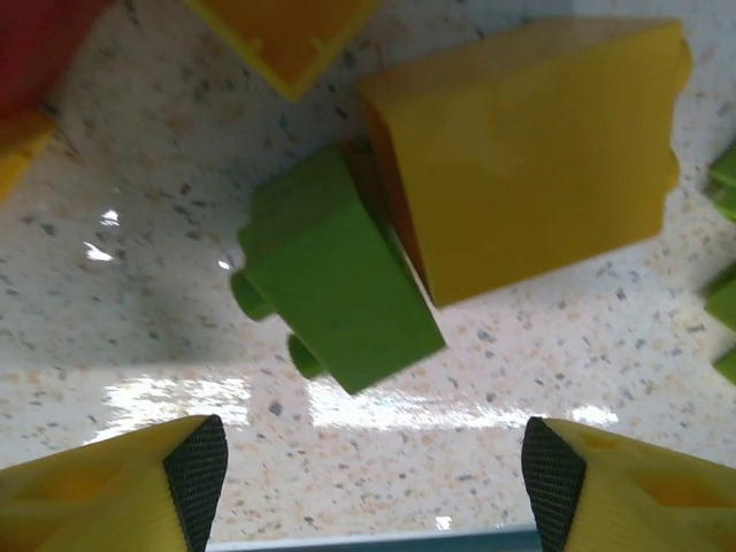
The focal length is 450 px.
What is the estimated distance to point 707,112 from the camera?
3.76 inches

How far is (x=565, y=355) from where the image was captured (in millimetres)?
128

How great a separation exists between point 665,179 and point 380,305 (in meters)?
0.046

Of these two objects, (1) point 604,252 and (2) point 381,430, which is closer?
(1) point 604,252

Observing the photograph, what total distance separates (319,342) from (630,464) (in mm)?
52

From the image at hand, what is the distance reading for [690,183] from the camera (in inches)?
4.10

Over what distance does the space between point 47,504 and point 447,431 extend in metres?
0.104

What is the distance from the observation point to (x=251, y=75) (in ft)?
0.253

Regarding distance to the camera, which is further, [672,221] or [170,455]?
[672,221]

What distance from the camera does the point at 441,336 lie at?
7.4cm

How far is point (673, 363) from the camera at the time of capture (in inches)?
5.44

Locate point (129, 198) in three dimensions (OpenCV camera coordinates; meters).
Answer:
(-0.045, -0.015, 0.084)

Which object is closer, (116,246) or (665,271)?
(116,246)

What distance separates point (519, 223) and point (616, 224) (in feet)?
0.054

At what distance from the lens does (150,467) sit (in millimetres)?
66

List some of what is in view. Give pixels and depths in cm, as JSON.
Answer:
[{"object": "green brick", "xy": [339, 293], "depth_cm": 6.6}, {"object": "yellow brick", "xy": [530, 160], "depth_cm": 6.0}]

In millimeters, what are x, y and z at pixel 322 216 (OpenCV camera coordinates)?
(-6, -8, 62)

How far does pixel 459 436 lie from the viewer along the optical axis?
138 mm
